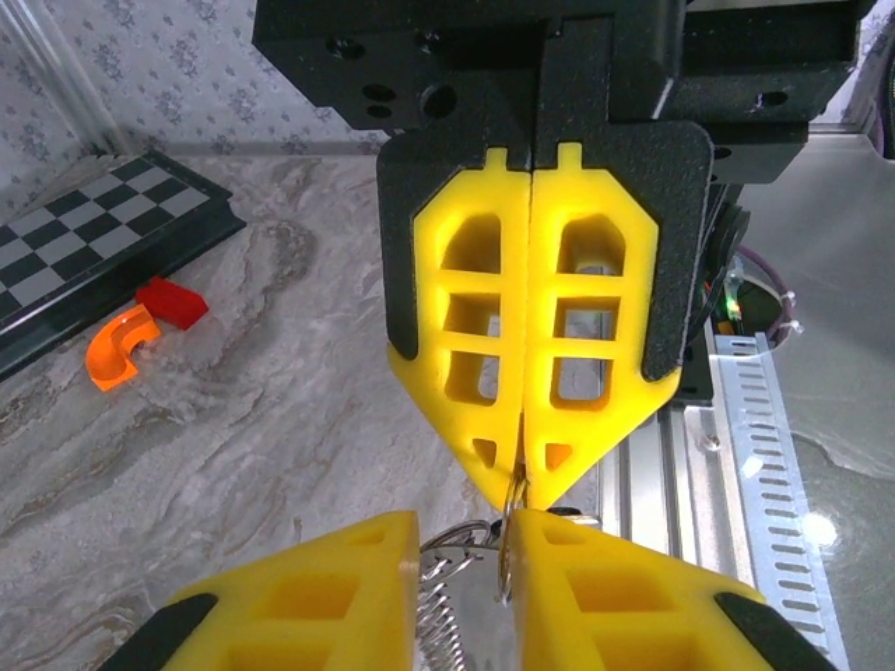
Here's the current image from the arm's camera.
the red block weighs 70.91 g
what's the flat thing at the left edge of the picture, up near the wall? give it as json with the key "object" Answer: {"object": "checkerboard"}
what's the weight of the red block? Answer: 70.91 g
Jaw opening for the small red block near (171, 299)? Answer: about 3.5 cm
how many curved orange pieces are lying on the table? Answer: just one
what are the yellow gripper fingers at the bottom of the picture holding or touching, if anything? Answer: a thin metal wire loop
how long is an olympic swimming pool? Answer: an olympic swimming pool is 50 metres long.
